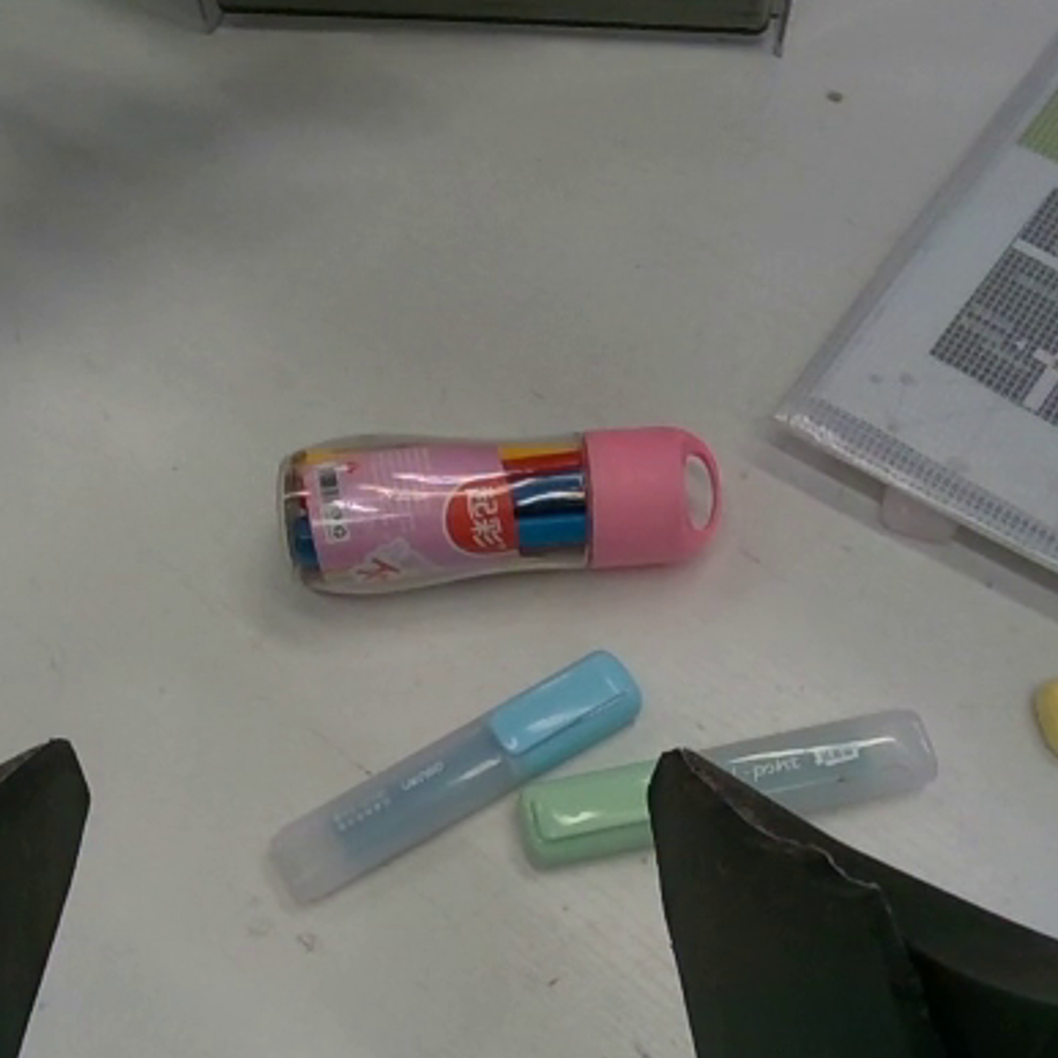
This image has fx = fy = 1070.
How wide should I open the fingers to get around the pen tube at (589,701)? 2.3 cm.
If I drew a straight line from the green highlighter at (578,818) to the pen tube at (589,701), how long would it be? 3.6 cm.
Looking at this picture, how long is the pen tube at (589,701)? 11.8 cm.
